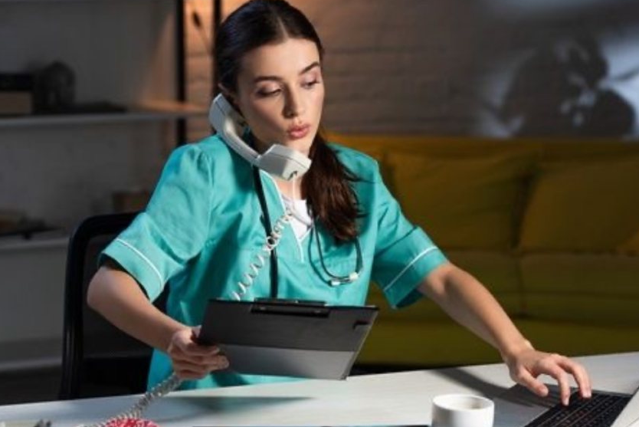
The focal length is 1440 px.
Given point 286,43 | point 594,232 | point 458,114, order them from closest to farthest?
point 286,43
point 594,232
point 458,114

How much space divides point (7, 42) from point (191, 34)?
0.63 meters

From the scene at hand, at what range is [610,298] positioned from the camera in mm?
4192

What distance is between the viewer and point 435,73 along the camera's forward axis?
5.25 metres

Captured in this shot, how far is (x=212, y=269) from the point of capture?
2.29 meters

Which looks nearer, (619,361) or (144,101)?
(619,361)

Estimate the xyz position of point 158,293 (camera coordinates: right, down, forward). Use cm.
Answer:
(-24, 12, 216)

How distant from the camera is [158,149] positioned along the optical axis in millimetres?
5010

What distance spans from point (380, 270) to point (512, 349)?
1.05 ft

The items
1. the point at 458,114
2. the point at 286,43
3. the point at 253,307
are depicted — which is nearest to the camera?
the point at 253,307

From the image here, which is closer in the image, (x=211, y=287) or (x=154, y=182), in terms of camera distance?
(x=211, y=287)

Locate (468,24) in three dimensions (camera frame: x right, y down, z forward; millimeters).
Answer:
(543, -687, 5252)

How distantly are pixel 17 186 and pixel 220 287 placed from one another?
106 inches

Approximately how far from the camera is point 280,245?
2275 millimetres

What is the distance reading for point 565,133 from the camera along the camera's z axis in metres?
5.44

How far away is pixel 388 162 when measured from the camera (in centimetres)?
465

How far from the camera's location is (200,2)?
16.2 ft

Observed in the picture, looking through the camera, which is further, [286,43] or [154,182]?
[154,182]

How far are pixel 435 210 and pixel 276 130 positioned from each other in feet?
8.02

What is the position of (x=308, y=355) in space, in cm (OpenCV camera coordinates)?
(-2, 19, 194)

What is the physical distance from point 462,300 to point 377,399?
10.0 inches

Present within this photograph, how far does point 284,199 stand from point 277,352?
0.44 meters

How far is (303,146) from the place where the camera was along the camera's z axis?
2178mm
